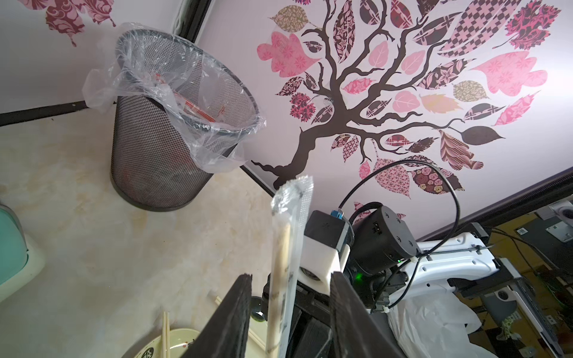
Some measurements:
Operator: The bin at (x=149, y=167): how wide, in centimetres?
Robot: I'd put it at 24.9 cm.
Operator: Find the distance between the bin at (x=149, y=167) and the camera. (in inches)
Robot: 14.2 in from the camera.
